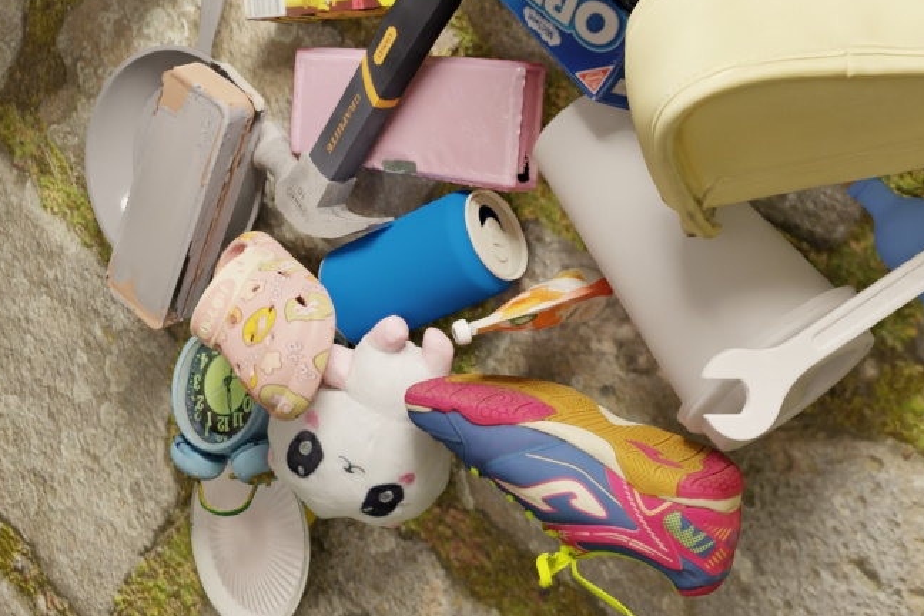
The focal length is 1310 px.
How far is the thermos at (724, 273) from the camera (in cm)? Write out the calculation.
Opposite edges: (583, 98), (769, 429)
Actual size across the line of sight: about 24.0 cm
Apparent size = sqrt((769 - 583)^2 + (429 - 98)^2) = 380 px
Distance from the camera = focal length * actual size / apparent size = 1310 * 24.0 / 380 = 82.7 cm
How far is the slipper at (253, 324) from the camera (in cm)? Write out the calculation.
Opposite edges: (213, 274), (323, 377)
Actual size across the line of sight: about 11.0 cm
Apparent size = sqrt((323 - 213)^2 + (377 - 274)^2) = 151 px
Distance from the camera = focal length * actual size / apparent size = 1310 * 11.0 / 151 = 95.4 cm
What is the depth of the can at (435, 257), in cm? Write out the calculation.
Opposite edges: (334, 308), (520, 224)
Actual size across the line of sight: about 14.9 cm
Apparent size = sqrt((520 - 334)^2 + (308 - 224)^2) = 204 px
Distance from the camera = focal length * actual size / apparent size = 1310 * 14.9 / 204 = 95.7 cm
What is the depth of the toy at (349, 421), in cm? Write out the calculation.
Opposite edges: (391, 314), (391, 527)
Actual size across the line of sight: about 15.6 cm
Apparent size = 527 - 314 = 213 px
Distance from the camera = focal length * actual size / apparent size = 1310 * 15.6 / 213 = 95.9 cm
